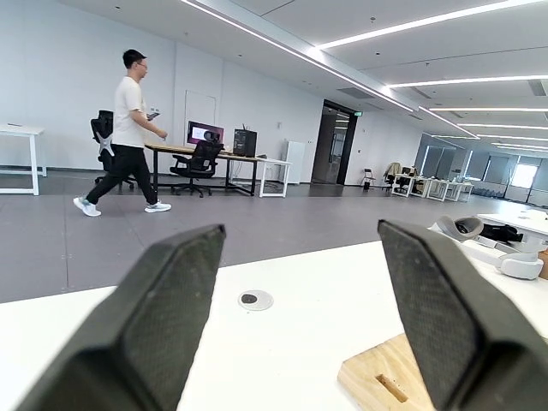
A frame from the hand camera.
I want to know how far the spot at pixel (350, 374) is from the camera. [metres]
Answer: Around 0.304m
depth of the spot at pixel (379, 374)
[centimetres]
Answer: Around 30.1cm
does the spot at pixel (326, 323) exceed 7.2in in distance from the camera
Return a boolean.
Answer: True
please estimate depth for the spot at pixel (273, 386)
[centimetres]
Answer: Around 30.3cm
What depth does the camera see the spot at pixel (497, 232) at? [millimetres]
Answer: Around 1049mm
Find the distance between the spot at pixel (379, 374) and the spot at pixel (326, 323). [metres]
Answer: Around 0.144m
